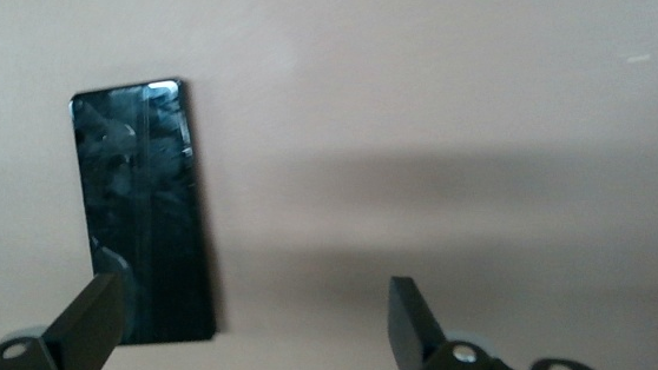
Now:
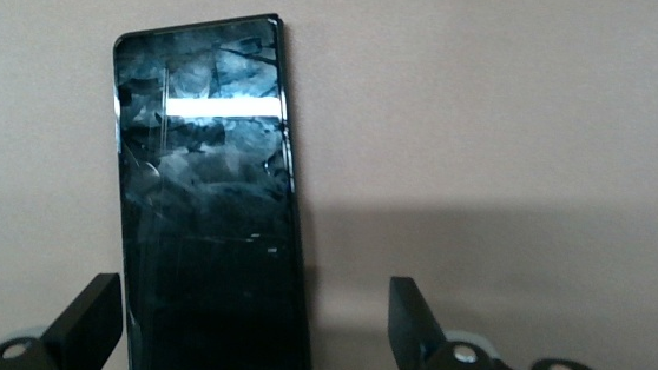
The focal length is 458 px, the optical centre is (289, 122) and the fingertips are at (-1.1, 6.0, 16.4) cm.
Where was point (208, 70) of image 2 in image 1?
[134, 117]
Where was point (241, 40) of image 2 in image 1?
[155, 96]
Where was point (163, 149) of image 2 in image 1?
[109, 170]
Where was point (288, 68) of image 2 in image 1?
[190, 110]
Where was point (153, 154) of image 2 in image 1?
[103, 174]
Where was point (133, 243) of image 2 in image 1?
[95, 232]
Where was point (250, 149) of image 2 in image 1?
[165, 168]
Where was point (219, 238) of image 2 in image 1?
[149, 226]
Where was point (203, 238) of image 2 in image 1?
[139, 227]
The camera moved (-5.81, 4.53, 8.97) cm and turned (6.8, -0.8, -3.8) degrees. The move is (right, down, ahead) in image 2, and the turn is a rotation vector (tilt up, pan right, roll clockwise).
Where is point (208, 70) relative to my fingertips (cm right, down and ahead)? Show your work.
Match in image 1: (134, 117)
Lens distortion: small
Corrected for the turn = (134, 117) rotated by (-6.8, 0.8, 3.8) degrees = (139, 161)
Parallax in y = 161 − 70 = 91 px
Pixels from centre = 161 − 122 = 39 px
Depth = (focal length × move down − pixels from centre × move ahead) / parallax = (458 × 4.53 − 39 × 8.97) / 91 = (2074.74 − 349.83) / 91 = 1724.91 / 91 = 19.0 cm
Right of the camera = (x − centre x) × depth / focal length = (208 − 289) × 19.0 / 458 = -3.4 cm
Down from the camera = (y − centre y) × depth / focal length = (70 − 122) × 19.0 / 458 = -2.2 cm
Offset = (right, down, depth) − fingertips = (-3.4, -2.2, 19.0) − (-1.1, 6.0, 16.4) = (-2.3, -8.2, 2.6) cm
Between the fingers? no
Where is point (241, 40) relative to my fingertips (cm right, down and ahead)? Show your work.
Match in image 1: (155, 96)
Lens distortion: small
Corrected for the turn = (155, 96) rotated by (-6.8, 0.8, 3.8) degrees = (162, 142)
Parallax in y = 142 − 40 = 102 px
Pixels from centre = 142 − 122 = 20 px
Depth = (focal length × move down − pixels from centre × move ahead) / parallax = (458 × 4.53 − 20 × 8.97) / 102 = (2074.74 − 179.4) / 102 = 1895.34 / 102 = 18.6 cm
Right of the camera = (x − centre x) × depth / focal length = (241 − 289) × 18.6 / 458 = -1.9 cm
Down from the camera = (y − centre y) × depth / focal length = (40 − 122) × 18.6 / 458 = -3.3 cm
Offset = (right, down, depth) − fingertips = (-1.9, -3.3, 18.6) − (-1.1, 6.0, 16.4) = (-0.8, -9.3, 2.2) cm
Between the fingers? no
